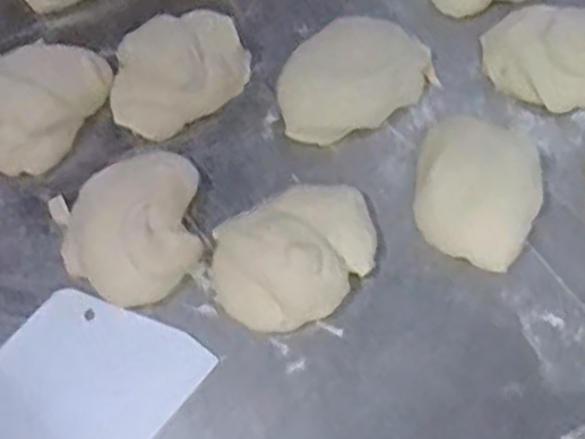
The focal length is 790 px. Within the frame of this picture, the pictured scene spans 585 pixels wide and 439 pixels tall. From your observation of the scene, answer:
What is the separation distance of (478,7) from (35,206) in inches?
15.70

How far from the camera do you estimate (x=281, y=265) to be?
1.818 feet

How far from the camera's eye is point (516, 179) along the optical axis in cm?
57.0

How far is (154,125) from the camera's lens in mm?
634

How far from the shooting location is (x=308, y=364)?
1.820 feet

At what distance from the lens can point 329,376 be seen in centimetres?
55.1

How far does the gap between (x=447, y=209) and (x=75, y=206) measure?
27.8 cm

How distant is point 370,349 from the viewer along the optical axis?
0.56 m

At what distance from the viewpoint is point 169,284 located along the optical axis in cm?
56.7

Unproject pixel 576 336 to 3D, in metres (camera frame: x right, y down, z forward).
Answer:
(0.199, 0.082, 0.549)

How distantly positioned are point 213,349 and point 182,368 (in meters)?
0.03

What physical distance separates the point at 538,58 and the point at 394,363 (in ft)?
0.86

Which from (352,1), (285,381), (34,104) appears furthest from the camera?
(352,1)

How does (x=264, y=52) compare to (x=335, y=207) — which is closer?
(x=335, y=207)

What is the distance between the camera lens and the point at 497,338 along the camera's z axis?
55.2 centimetres

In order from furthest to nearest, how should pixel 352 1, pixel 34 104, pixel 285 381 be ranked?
pixel 352 1 > pixel 34 104 > pixel 285 381

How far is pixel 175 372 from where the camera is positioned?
55.4cm

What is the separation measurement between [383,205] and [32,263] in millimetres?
265

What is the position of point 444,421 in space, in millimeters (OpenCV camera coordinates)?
(102, 137, 533)

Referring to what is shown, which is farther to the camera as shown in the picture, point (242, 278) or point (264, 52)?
point (264, 52)

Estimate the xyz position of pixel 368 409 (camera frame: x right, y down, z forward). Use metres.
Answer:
(0.052, 0.129, 0.539)

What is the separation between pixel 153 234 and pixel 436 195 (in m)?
0.21

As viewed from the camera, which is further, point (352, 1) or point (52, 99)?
point (352, 1)
